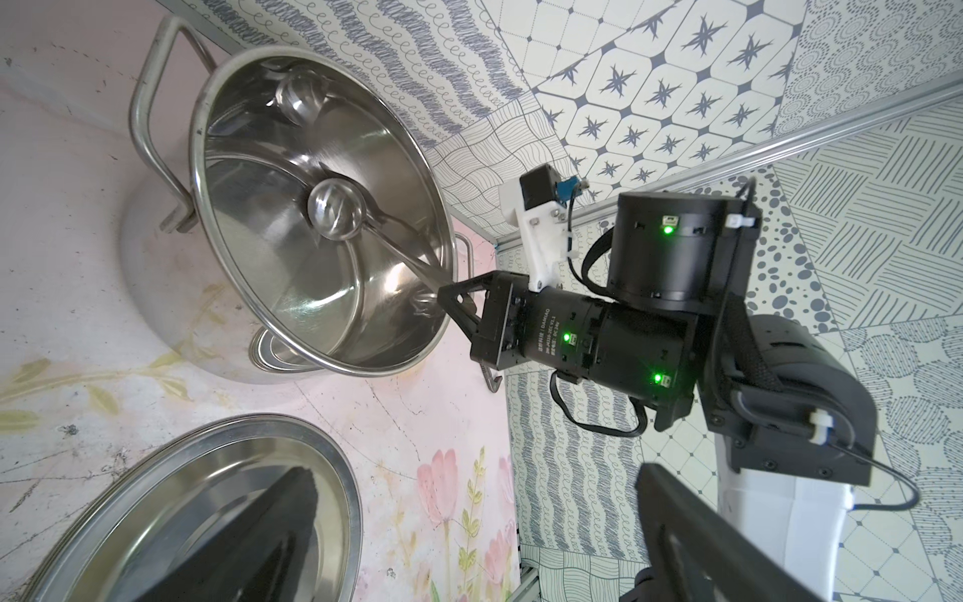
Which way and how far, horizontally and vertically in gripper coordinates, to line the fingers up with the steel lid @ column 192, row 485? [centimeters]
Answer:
left 23.8 cm and down 17.6 cm
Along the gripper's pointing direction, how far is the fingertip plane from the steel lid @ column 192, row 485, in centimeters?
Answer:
12.3 cm
